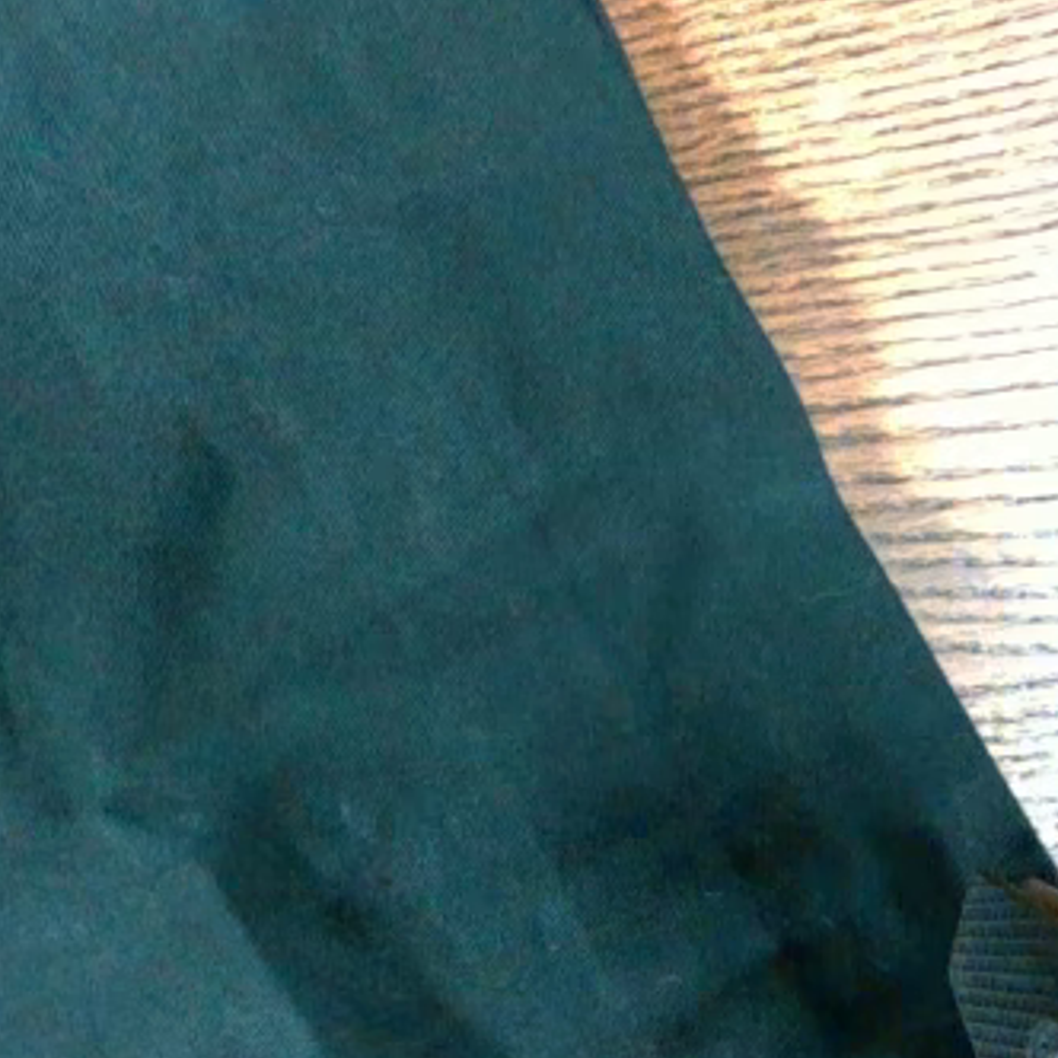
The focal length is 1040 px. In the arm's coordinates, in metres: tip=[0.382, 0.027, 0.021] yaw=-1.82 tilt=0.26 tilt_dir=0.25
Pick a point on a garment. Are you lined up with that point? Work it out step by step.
Garment: at (116, 450)
Where the gripper would land: (516, 777)
Offset right in the picture ≈ -0.049 m
Offset up in the picture ≈ 0.038 m
Picture right, in the arm's axes = (cos(yaw), sin(yaw)) = (cos(-1.82), sin(-1.82)) = (-0.247, -0.969)
Picture up, in the arm's axes = (-sin(yaw), cos(yaw)) = (0.969, -0.247)
Move = offset right × picture right + offset up × picture up = -0.049 × (-0.247, -0.969) + 0.038 × (0.969, -0.247) = (0.049, 0.038) m
Target = tip + move = (0.382, 0.027) + (0.049, 0.038) = (0.431, 0.065) m
Length of the move = √(0.049² + 0.038²) = 0.062 m
Lined up (within 0.02 m)? 0.062 ≥ 0.02, so no
